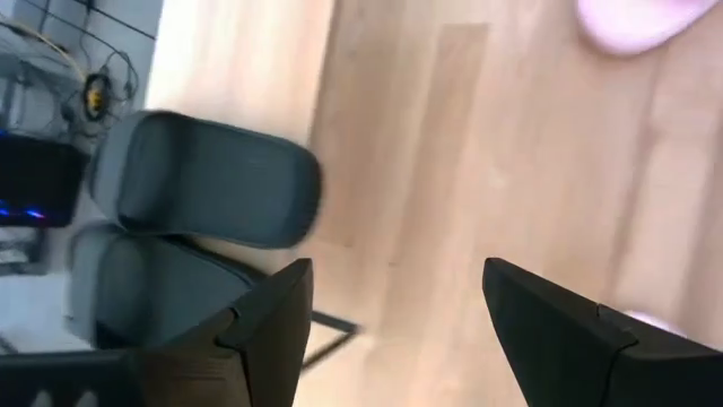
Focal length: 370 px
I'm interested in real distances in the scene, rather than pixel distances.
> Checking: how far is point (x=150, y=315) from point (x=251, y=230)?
roughly 12.1 cm
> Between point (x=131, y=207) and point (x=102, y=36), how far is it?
roughly 257.6 cm
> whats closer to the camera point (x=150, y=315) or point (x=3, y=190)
point (x=150, y=315)
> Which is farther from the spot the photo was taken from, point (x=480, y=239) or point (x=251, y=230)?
point (x=480, y=239)
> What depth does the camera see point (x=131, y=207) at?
roughly 25.8 cm
